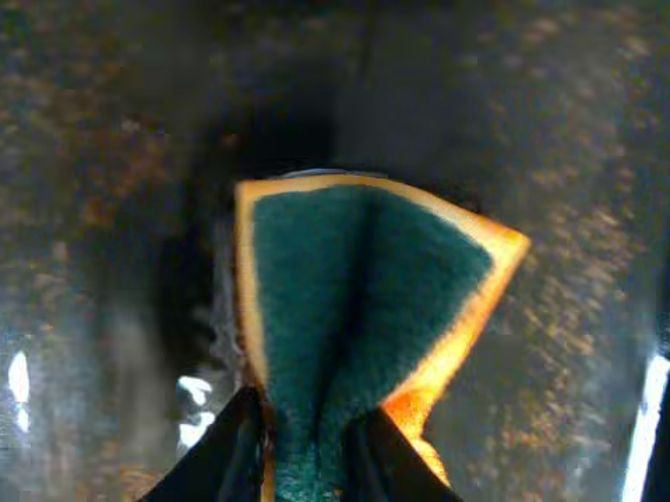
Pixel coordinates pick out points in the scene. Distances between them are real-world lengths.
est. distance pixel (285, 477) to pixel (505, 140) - 0.08 metres
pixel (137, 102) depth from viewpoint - 0.09 metres
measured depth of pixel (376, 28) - 0.09 metres
